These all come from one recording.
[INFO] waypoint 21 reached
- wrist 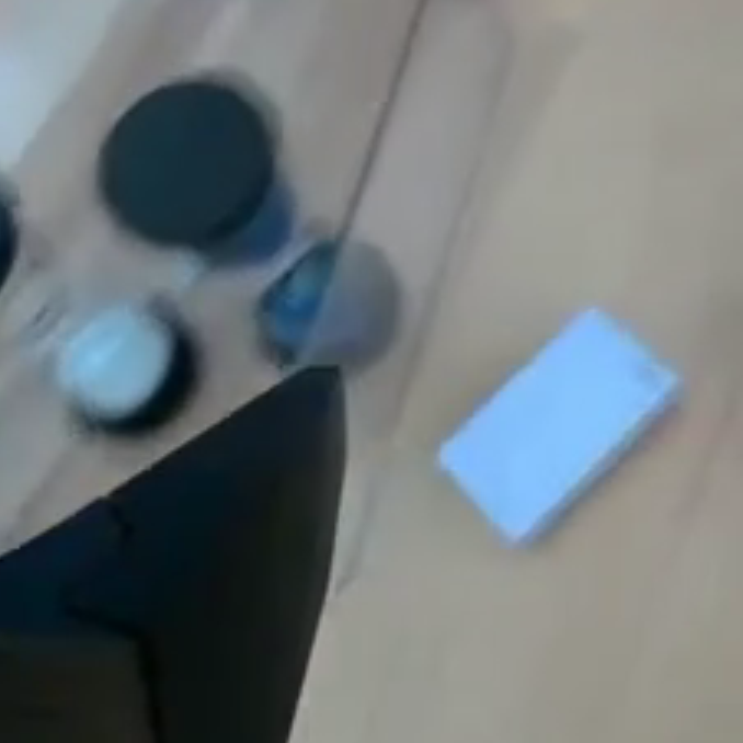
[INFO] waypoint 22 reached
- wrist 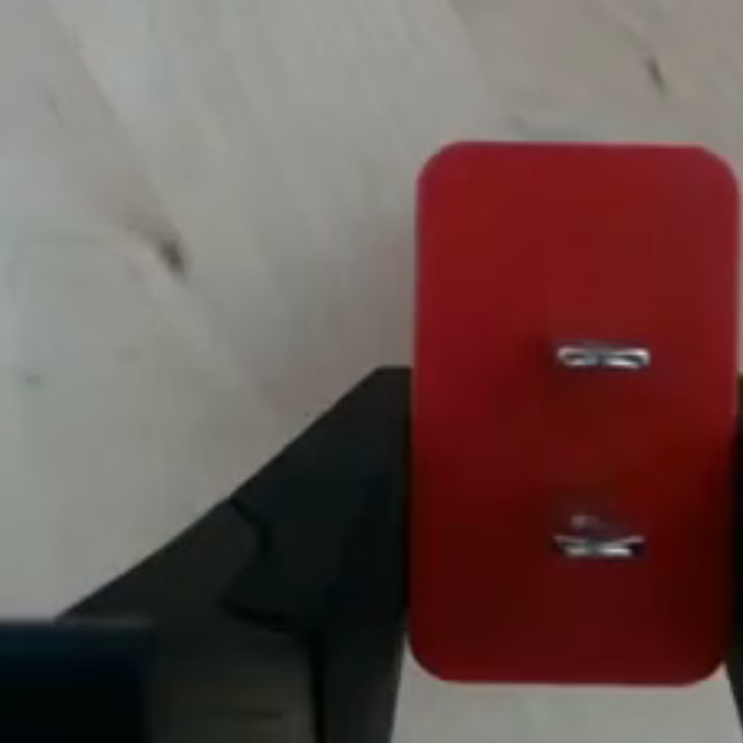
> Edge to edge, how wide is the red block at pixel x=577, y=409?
0.027 m
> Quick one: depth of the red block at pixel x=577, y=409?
0.089 m
